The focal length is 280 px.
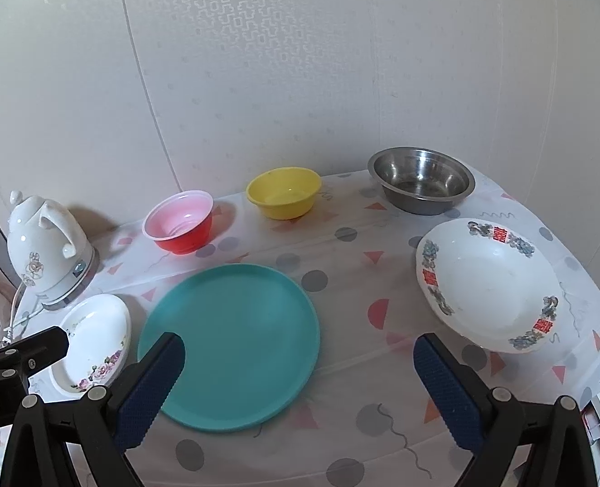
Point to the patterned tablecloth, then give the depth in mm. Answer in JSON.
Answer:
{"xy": [350, 455], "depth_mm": 177}

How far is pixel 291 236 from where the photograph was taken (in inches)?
15.22

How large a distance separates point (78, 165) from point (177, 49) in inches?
10.27

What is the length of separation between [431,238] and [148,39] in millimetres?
488

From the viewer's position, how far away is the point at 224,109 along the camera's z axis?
1.328 feet

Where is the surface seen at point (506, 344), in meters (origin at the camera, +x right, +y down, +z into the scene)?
(0.196, 0.095, 0.197)

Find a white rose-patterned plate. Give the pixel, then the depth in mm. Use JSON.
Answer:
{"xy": [92, 343], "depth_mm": 272}

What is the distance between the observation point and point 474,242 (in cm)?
31.2

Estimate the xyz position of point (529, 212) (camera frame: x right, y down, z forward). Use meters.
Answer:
(0.394, -0.055, 0.357)

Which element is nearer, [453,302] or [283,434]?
[283,434]

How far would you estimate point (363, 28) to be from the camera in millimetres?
366

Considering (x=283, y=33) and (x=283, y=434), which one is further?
(x=283, y=33)

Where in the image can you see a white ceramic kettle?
(48,248)

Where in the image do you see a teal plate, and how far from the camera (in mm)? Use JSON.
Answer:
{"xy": [231, 343], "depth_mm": 269}

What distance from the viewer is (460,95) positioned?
19.38 inches

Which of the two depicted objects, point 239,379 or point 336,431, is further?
point 239,379

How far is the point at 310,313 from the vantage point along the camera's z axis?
0.917 ft

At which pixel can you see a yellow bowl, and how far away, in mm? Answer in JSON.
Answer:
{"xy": [283, 191], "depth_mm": 461}

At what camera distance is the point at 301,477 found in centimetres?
16.6

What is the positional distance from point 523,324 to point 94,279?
1.978ft

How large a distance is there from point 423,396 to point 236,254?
28.6cm

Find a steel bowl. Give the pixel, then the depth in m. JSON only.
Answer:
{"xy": [423, 184], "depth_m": 0.440}

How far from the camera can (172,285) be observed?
33.9 centimetres
